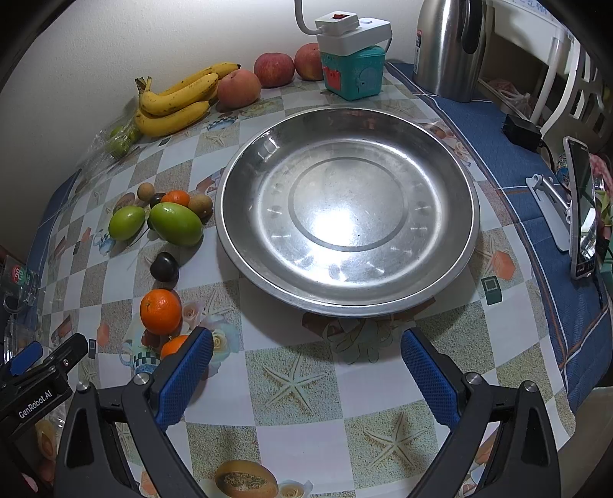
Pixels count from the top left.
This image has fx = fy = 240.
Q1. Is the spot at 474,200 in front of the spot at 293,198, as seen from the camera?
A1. Yes

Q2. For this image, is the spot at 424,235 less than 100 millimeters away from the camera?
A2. No

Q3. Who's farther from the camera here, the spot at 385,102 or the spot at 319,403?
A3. The spot at 385,102

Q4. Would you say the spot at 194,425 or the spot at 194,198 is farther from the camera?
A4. The spot at 194,198

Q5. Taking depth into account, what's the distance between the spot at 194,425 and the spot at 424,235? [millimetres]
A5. 258 millimeters

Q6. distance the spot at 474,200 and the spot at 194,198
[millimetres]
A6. 264 millimeters

